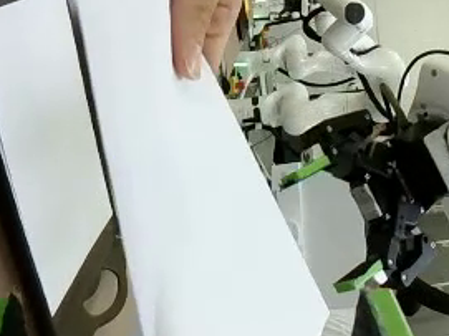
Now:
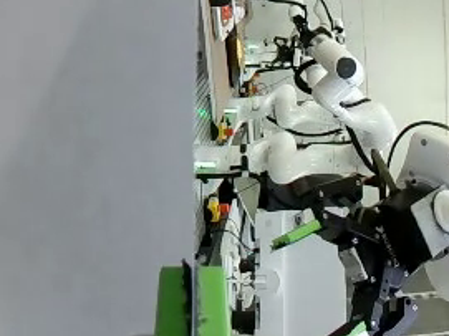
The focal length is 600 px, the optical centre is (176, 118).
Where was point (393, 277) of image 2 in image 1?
[409, 213]
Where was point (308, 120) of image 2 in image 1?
[320, 70]
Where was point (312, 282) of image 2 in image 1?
[330, 232]
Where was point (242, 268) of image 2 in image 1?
hidden
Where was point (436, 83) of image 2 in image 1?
[447, 31]
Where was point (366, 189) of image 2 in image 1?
[377, 123]
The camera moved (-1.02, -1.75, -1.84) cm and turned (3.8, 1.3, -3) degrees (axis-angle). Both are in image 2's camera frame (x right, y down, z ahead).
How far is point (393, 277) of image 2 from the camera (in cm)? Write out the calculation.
Same point in image 1: (409, 213)
Lens distortion: too large to triangulate
Depth ≈ 48.4 cm
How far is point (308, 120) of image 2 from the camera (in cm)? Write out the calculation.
Same point in image 1: (320, 70)
Lens distortion: small
Corrected for the turn = (320, 70) rotated by (-3.8, -1.3, 3) degrees = (307, 117)
Parallax in y = 117 - 120 = -3 px, too small to triangulate
Depth ≈ 273.9 cm
